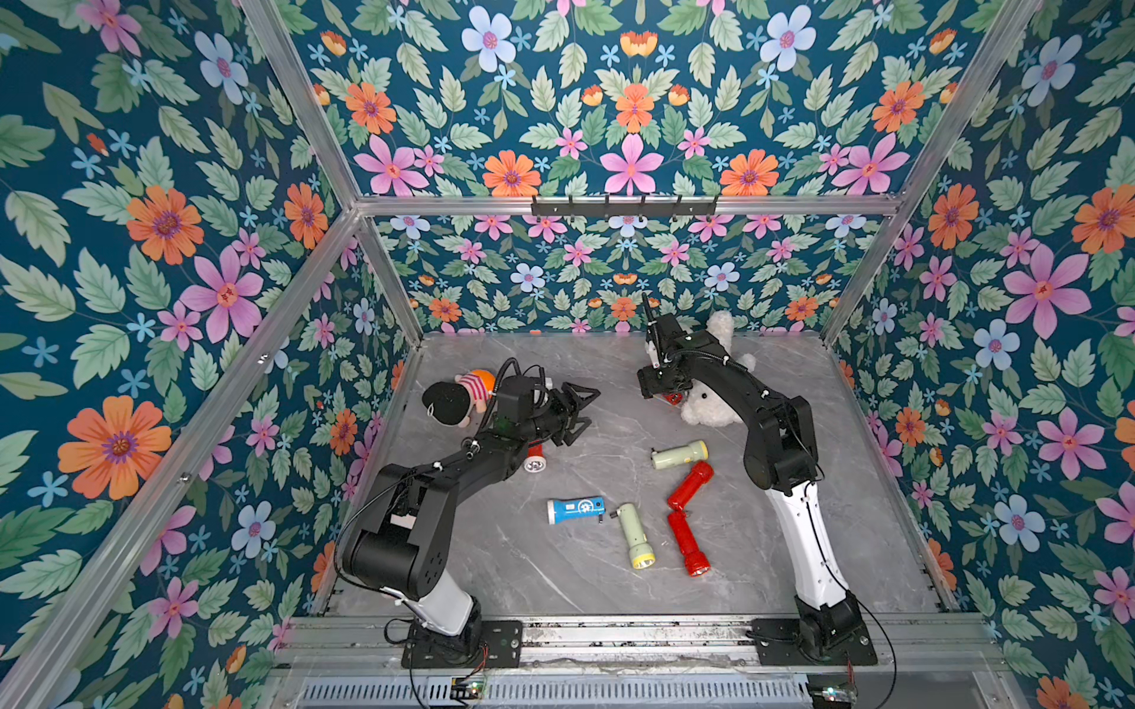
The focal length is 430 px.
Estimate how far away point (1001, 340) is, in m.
0.742
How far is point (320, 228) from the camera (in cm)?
86.8
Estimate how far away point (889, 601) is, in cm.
80.1
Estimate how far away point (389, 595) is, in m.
0.497
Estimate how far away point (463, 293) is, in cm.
114.5
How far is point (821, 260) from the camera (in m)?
1.079
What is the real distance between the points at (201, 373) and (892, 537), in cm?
123.1
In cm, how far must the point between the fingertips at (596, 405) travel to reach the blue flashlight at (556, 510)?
22.3
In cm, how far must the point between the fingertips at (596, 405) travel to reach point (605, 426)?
16.5
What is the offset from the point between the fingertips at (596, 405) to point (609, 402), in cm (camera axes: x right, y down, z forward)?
3.2, 0.6, 19.3
